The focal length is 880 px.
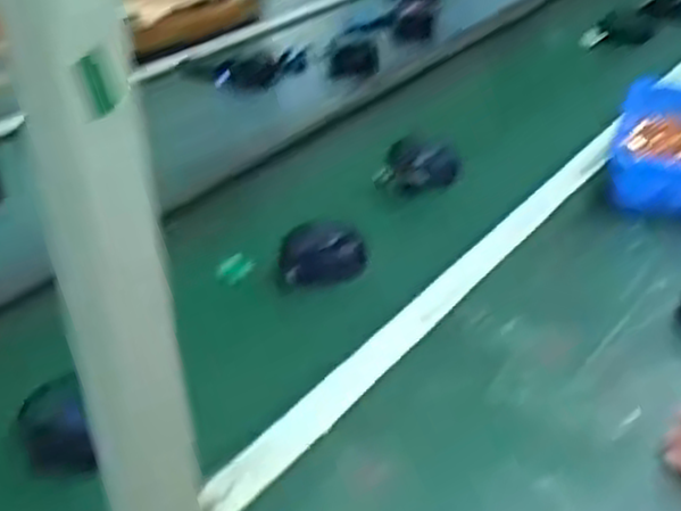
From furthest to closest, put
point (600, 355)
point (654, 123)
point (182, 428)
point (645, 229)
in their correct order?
point (654, 123)
point (645, 229)
point (600, 355)
point (182, 428)

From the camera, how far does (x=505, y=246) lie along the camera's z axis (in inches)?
32.91

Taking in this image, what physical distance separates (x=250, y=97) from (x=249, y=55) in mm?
69

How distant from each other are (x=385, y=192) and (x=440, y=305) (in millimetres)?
292

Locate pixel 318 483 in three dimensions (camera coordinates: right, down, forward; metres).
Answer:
(-0.015, 0.153, 0.588)

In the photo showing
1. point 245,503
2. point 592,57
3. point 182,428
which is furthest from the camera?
point 592,57

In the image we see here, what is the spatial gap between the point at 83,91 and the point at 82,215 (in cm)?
5.9

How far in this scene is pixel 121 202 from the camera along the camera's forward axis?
1.393ft

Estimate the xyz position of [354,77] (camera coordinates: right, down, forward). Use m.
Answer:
(0.022, -0.287, 1.420)

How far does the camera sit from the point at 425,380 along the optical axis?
0.67 meters

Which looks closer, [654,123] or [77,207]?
[77,207]

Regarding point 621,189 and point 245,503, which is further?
point 621,189

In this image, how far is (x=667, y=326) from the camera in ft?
2.45

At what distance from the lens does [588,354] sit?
2.296ft

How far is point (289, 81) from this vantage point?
54.54 inches

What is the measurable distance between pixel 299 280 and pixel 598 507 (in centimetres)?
39.4

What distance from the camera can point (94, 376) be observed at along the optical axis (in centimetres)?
47.6

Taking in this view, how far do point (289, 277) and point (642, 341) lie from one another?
1.095ft

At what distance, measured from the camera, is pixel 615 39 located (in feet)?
5.08

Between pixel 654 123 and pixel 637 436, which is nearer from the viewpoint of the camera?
pixel 637 436

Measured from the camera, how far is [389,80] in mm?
1459

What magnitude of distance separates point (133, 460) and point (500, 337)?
33.9cm

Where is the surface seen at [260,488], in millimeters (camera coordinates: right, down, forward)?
(-53, 156, 584)
